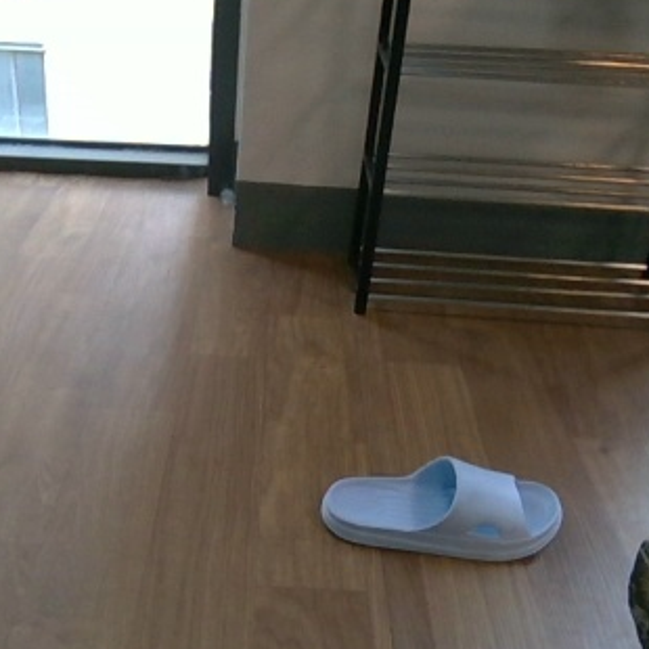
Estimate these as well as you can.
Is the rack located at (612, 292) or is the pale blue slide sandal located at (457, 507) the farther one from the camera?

The rack.

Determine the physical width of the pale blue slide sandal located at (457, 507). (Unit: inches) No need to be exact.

Around 4 in.

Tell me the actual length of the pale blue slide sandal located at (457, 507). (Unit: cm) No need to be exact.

Around 22 cm.

